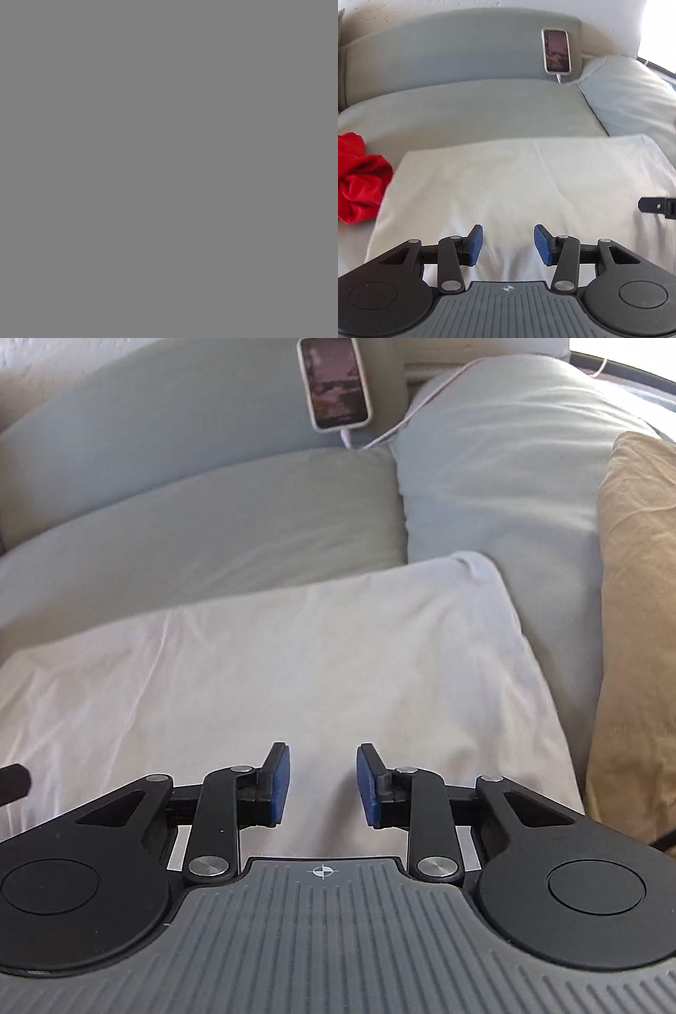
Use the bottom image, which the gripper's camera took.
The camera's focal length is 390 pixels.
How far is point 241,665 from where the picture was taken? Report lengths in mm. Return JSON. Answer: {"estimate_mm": 264}
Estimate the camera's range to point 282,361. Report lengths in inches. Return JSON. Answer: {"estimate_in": 16.4}
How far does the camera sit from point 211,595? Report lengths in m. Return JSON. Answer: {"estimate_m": 0.330}
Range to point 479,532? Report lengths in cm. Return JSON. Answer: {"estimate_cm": 27.8}
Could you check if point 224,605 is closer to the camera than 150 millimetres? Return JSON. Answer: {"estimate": false}
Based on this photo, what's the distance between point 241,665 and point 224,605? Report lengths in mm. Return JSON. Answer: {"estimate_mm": 76}
